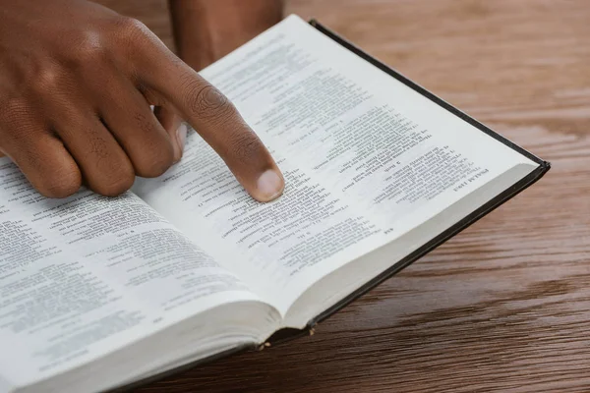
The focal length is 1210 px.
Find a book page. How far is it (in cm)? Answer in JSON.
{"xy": [323, 163], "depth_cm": 55.4}
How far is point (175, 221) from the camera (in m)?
0.543
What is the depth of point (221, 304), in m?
0.472
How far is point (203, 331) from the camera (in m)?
0.476
